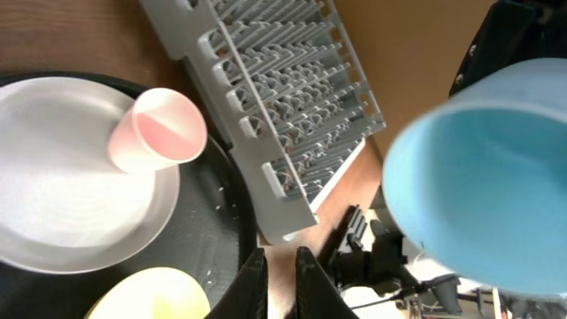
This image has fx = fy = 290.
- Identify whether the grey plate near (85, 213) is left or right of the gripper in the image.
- To bring the tool in line with the grey plate, nudge it left.
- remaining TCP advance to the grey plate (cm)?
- Only counting the approach direction, the grey plate is forward of the fingertip plane by 15.5cm.
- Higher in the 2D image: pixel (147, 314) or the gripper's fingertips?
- In the 2D image, the gripper's fingertips appear higher than pixel (147, 314).
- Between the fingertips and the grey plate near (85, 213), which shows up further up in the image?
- The grey plate near (85, 213) is further up in the image.
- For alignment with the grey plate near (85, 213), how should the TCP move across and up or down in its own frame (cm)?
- To center the grey plate near (85, 213) on the tool axis, the gripper moves 19.3cm left and 9.6cm down.
